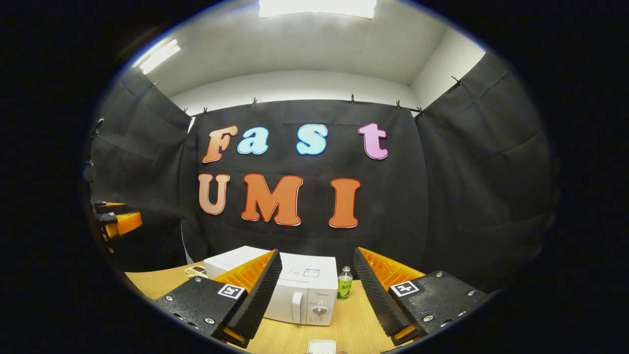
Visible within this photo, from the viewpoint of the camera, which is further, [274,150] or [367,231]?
[274,150]

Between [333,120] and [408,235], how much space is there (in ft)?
3.023

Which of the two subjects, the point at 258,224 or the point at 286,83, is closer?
the point at 258,224

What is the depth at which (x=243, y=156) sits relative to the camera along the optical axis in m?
0.882

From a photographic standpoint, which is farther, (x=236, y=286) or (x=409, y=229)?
(x=409, y=229)

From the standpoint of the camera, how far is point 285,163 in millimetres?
868

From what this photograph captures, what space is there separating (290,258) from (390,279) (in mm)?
536

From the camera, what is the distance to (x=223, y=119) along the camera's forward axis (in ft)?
3.159

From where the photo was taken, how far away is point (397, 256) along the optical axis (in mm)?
703

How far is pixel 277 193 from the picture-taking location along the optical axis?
82.6 cm

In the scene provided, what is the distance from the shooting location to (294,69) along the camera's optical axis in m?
1.753

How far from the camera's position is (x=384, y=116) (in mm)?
943

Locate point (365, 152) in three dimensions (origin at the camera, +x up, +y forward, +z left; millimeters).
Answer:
(184, 869, -290)

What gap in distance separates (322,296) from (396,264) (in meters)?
0.321

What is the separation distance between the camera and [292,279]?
1.134ft

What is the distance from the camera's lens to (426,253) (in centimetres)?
64.1

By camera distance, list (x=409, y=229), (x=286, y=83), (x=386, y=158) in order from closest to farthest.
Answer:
(x=409, y=229), (x=386, y=158), (x=286, y=83)

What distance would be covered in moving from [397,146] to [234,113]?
1.193 metres

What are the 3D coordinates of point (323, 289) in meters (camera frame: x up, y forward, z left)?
(-0.306, 0.298, -0.019)

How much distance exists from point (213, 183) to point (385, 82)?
257.7 centimetres

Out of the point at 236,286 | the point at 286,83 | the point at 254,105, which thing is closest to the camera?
the point at 236,286

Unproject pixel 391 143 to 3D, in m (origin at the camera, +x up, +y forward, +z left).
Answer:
(0.267, 0.884, -0.476)

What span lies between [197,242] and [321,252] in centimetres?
85.7
